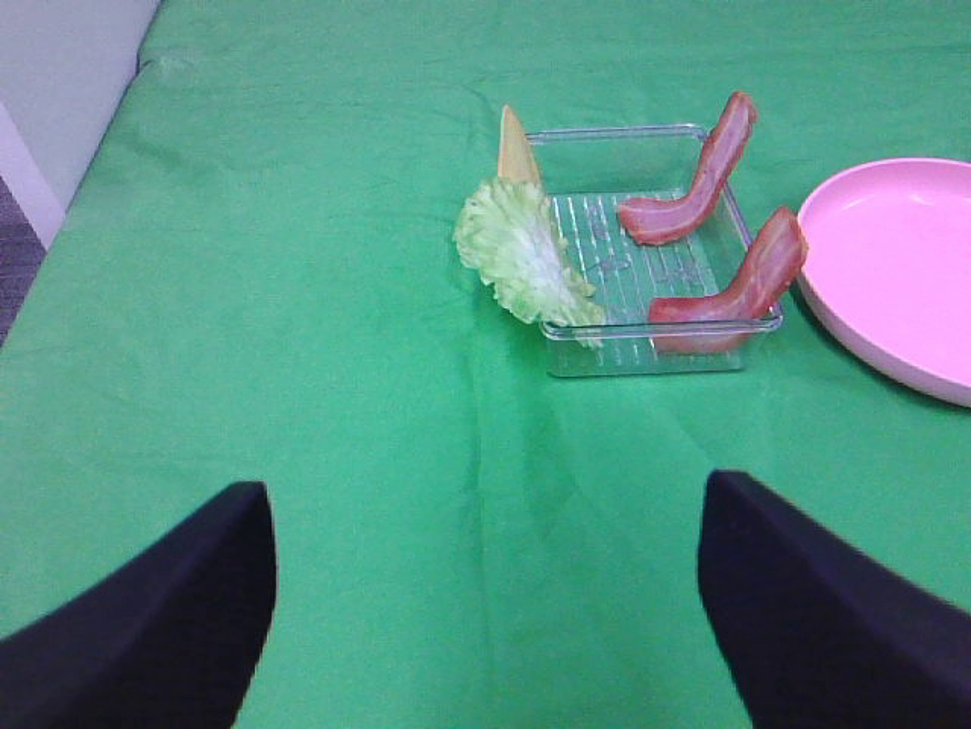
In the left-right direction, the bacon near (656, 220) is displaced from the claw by 5.1 inches to the right.
